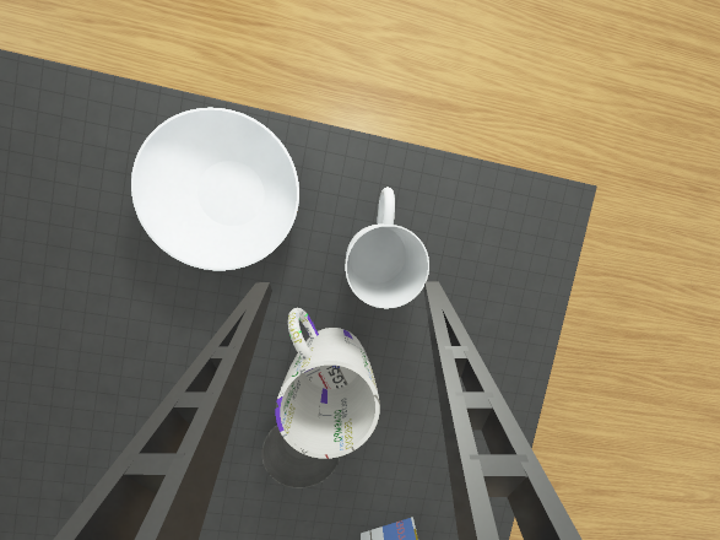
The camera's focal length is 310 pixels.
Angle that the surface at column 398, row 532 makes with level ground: 90°
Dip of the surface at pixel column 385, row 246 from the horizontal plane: 0°
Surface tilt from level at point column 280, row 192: 31°
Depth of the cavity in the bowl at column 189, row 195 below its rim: 0.037 m
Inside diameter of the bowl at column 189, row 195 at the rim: 0.151 m
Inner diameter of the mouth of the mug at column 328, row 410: 0.082 m
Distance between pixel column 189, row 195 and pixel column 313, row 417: 0.264 m
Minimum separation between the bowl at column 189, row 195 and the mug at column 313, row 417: 0.058 m
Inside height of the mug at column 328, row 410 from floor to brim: 0.092 m
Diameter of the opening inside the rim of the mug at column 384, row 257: 0.072 m
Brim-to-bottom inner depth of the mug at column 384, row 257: 0.083 m
